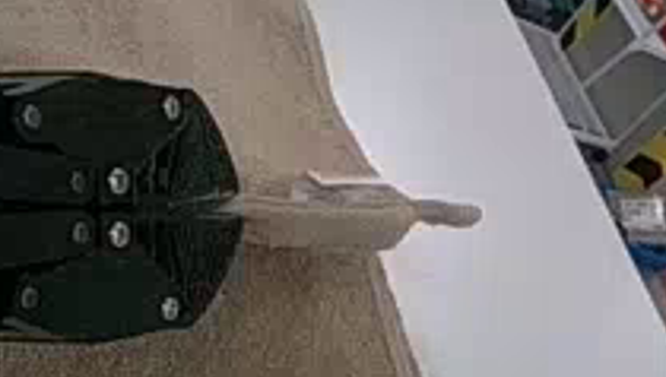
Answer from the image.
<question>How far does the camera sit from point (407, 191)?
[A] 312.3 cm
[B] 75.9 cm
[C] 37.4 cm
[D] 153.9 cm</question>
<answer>C</answer>
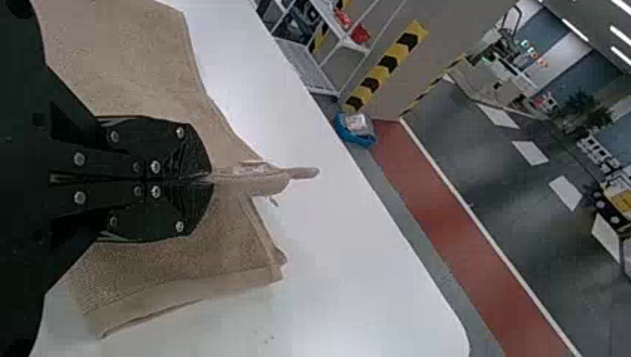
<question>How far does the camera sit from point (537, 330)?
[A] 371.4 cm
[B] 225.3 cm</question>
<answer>B</answer>
